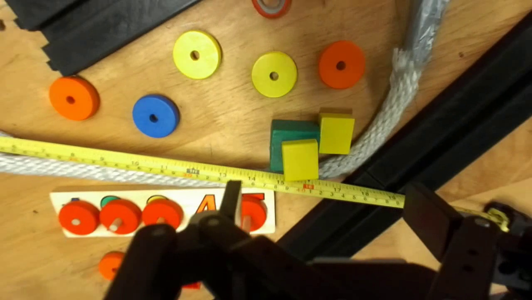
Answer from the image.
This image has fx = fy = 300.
Question: Before I do anything, I need to know how wide the small yellow block is. Tell me briefly.
Answer: It's about 2.8 centimetres across.

Question: what depth is the small yellow block at
Tell me briefly.
Answer: Somewhere near 24.1 centimetres.

